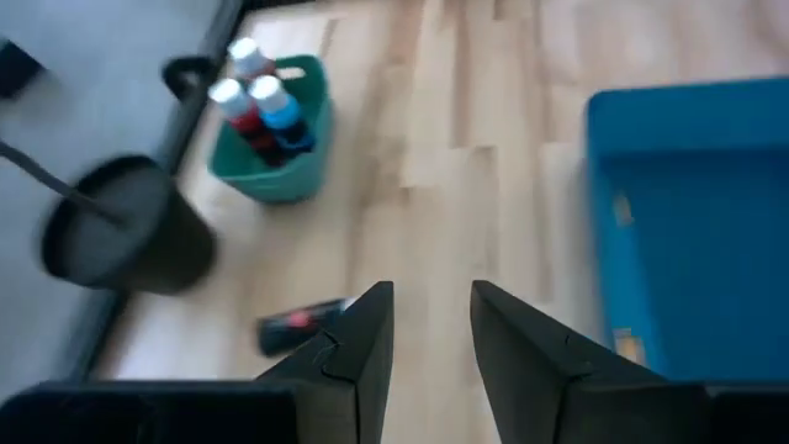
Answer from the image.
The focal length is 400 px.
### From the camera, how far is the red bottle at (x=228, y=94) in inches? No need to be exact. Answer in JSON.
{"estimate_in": 14}

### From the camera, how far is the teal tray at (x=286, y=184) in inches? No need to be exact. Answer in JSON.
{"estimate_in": 15}

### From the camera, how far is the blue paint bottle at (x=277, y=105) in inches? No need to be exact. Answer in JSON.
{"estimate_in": 14}

